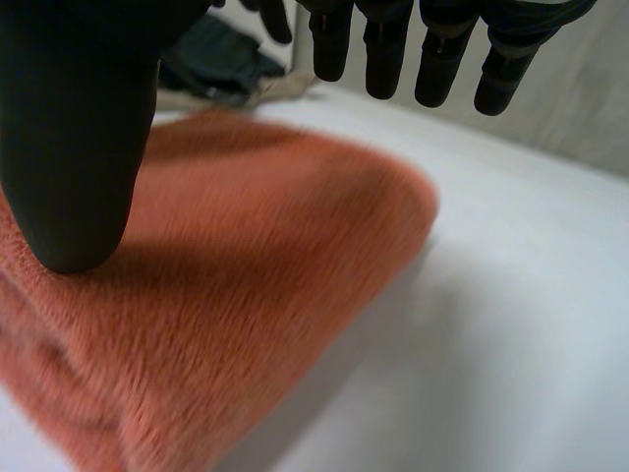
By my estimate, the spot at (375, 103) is 71.1 centimeters from the camera.
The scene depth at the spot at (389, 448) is 13.8 centimeters.
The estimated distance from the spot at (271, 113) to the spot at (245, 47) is 15.0 centimeters.
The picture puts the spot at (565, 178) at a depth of 45.9 centimeters.
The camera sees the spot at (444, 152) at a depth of 47.4 centimeters.
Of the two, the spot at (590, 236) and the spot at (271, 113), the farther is the spot at (271, 113).
